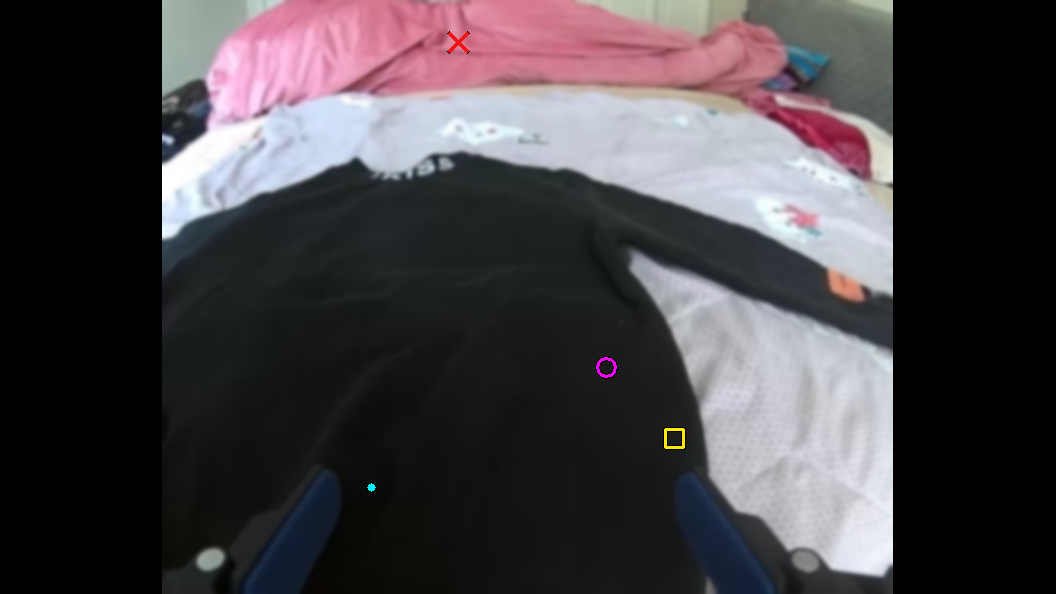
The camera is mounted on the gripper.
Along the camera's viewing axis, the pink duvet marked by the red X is 36in out.
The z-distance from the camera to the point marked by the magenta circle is 8in.
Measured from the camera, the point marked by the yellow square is 7in away.
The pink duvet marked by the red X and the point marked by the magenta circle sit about 40in from each other.
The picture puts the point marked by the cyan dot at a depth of 6in.
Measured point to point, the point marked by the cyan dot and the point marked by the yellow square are 6in apart.
